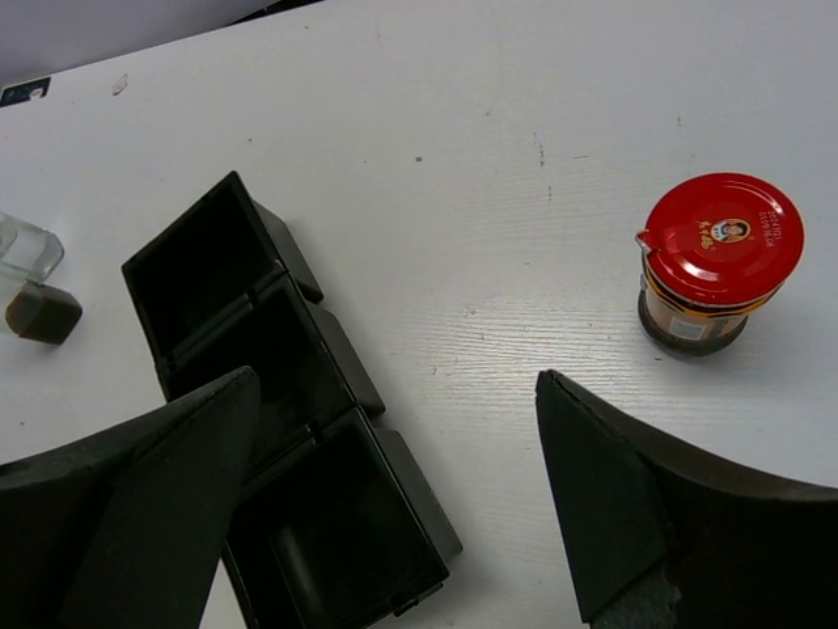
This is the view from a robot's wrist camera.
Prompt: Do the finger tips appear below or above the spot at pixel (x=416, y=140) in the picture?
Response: below

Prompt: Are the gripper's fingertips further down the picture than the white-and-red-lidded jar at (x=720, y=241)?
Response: yes

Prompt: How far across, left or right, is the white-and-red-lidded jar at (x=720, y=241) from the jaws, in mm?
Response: right: 144 millimeters

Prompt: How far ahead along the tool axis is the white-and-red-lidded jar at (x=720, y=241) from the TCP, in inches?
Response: 3.8 inches

